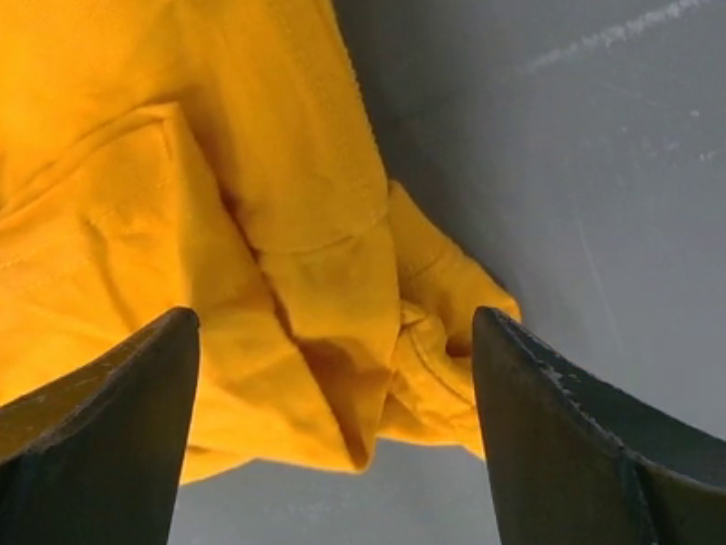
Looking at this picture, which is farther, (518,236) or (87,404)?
(518,236)

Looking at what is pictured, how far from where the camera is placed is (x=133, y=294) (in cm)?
16.5

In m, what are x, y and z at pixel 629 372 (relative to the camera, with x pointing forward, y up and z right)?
(0.194, -0.027, 0.072)

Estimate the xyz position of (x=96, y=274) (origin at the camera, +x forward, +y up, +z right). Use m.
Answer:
(0.162, 0.000, -0.061)

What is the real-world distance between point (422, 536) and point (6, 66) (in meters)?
0.178

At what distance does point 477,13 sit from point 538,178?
42mm

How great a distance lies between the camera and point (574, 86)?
163 millimetres

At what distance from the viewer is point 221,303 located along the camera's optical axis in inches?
6.04

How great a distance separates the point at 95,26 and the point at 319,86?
4.5 centimetres

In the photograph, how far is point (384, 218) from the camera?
0.481ft

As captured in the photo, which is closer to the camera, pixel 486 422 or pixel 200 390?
pixel 486 422

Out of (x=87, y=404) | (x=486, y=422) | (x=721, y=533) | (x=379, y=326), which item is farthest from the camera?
(x=379, y=326)

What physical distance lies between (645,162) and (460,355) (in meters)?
0.065

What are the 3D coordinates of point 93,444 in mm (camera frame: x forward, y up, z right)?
(87, -21, -33)

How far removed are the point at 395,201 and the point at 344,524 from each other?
118mm

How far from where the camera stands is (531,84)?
16.4cm

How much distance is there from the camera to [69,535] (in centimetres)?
8.0

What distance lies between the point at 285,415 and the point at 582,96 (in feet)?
0.337

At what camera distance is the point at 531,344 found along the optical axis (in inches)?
4.74

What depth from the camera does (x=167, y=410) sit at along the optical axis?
0.123 metres

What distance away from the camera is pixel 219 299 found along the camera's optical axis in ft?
0.502

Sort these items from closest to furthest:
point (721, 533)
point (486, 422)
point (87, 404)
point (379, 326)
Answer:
point (721, 533) → point (87, 404) → point (486, 422) → point (379, 326)

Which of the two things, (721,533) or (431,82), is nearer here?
(721,533)
